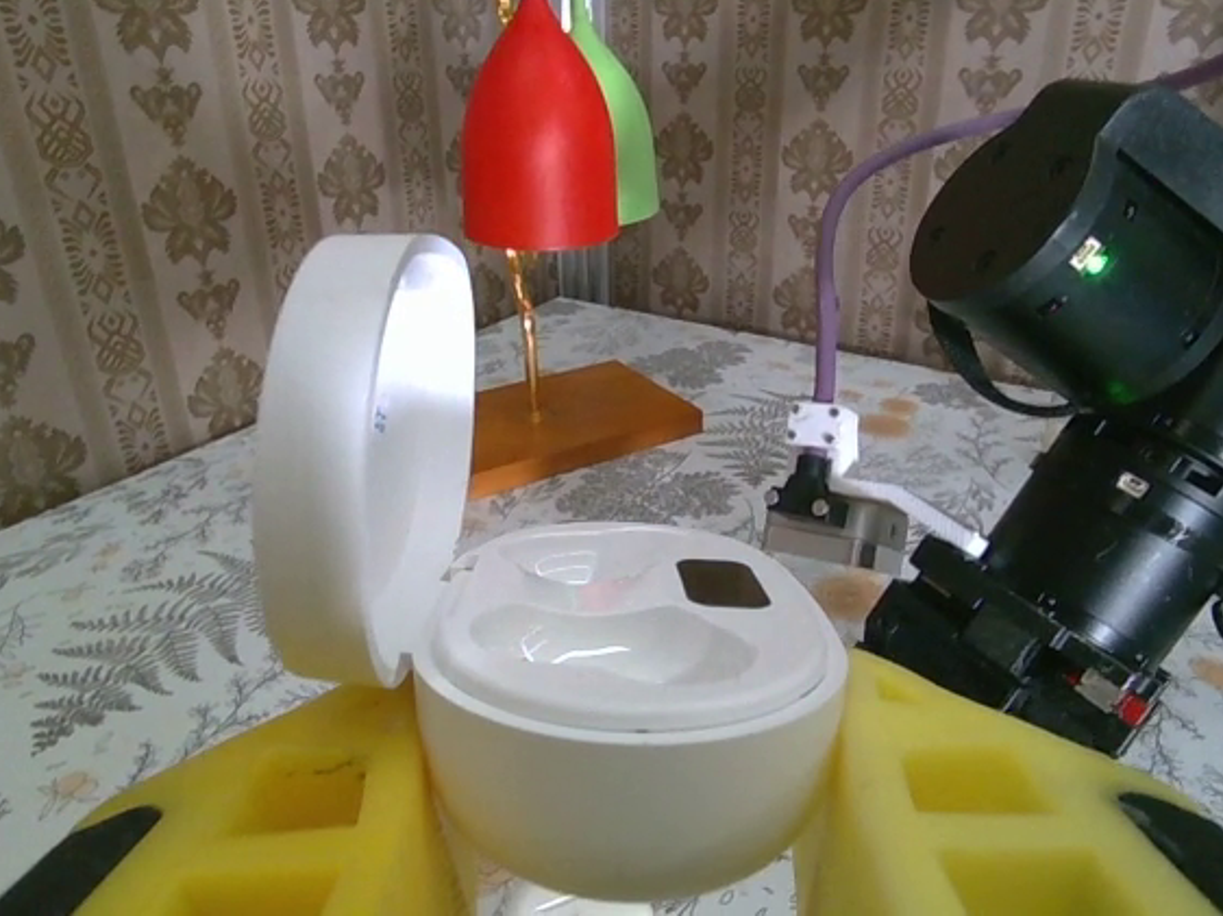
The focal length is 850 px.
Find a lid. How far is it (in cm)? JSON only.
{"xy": [364, 425], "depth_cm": 5.9}
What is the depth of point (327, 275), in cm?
6.4
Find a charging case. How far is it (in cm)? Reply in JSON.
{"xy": [629, 686], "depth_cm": 6.4}
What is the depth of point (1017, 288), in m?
0.198
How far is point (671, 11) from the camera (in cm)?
80.7
